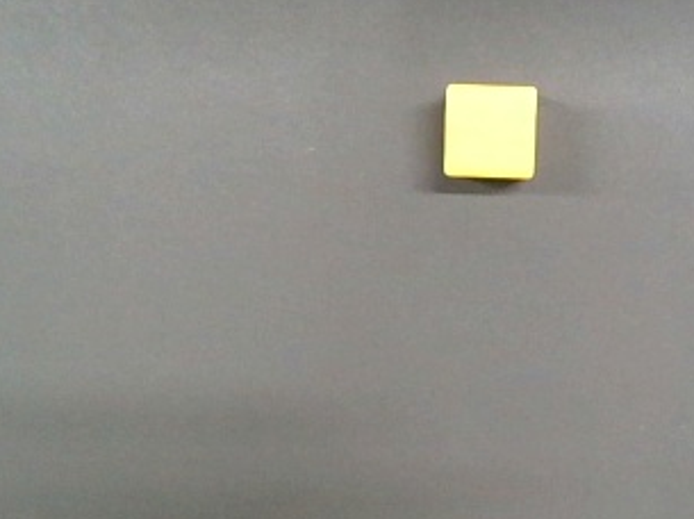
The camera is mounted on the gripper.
[INFO] the yellow block range from camera (cm): 48.0
[INFO] the yellow block_width (cm): 5.0
